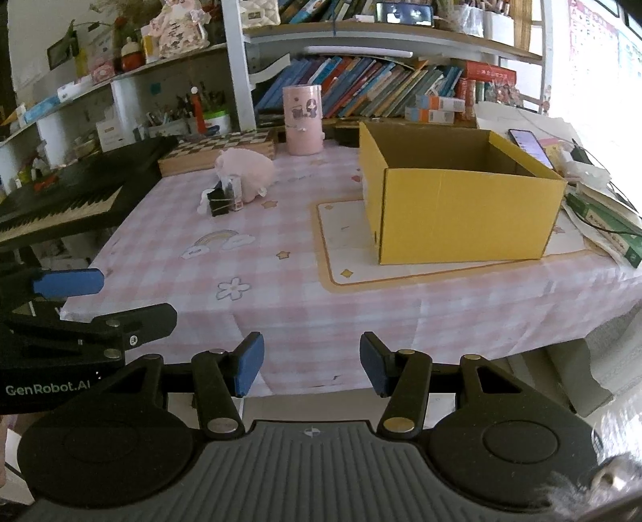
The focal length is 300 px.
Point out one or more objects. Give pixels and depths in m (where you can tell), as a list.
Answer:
- open yellow cardboard box [462, 201]: 0.279 m
- chequered wooden board [219, 151]
- phone [530, 147]: 0.534 m
- black binder clip [219, 201]: 0.455 m
- pink cylinder tin [303, 119]: 0.607 m
- pink plush toy [247, 171]: 0.457 m

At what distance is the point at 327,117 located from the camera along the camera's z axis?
2.646ft

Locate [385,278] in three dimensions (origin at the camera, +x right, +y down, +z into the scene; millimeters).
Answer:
(84, 13, 324)

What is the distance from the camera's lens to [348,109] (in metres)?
0.792

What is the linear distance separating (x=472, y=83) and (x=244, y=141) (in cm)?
72.9

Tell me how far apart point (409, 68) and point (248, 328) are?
2.802 feet

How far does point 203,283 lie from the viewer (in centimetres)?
34.1

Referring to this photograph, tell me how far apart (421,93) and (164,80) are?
889mm

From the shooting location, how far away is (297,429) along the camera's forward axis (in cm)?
5.2

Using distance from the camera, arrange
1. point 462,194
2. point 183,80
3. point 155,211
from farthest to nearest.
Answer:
point 183,80 > point 155,211 > point 462,194

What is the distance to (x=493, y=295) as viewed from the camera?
30.6cm

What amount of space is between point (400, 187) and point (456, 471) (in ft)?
0.882

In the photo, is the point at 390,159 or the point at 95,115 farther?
the point at 95,115

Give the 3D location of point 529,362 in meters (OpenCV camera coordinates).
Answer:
(0.893, 0.388, 0.931)

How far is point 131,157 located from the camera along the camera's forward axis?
27.17 inches

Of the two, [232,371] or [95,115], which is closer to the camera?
[232,371]

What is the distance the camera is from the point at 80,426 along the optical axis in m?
0.044

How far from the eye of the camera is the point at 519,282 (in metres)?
0.302
